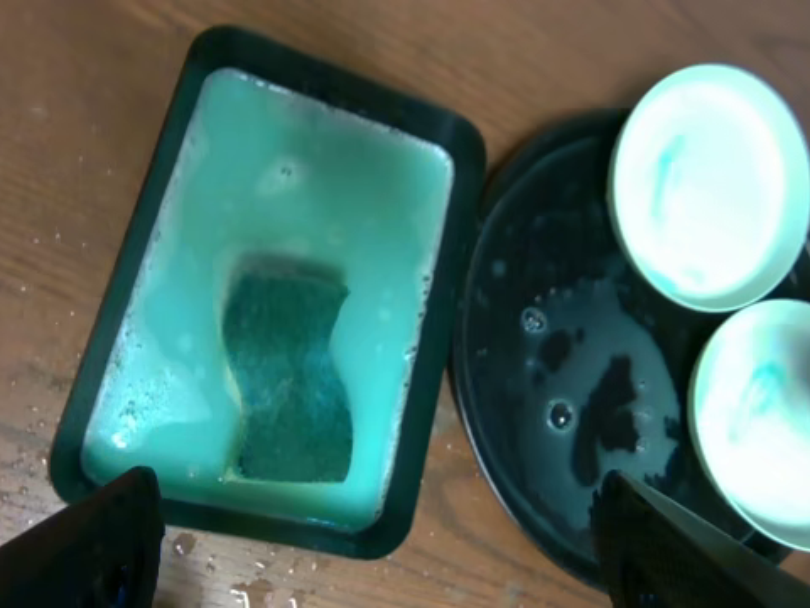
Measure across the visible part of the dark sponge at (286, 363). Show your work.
Real size ≈ 12.3 cm
Edges: (284, 267), (290, 481)
Apparent size = √((290 − 284)² + (481 − 267)²) = 214 px
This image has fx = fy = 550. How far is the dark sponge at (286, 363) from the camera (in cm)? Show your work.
Depth = focal length × real size ÷ apparent size = 550 × 12.3 ÷ 214 = 31.6 cm
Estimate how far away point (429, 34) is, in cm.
39.3
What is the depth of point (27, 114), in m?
0.306
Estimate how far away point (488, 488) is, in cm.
36.3
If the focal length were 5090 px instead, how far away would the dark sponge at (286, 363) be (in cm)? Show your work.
Depth = focal length × real size ÷ apparent size = 5090 × 12.3 ÷ 214 = 292.6 cm
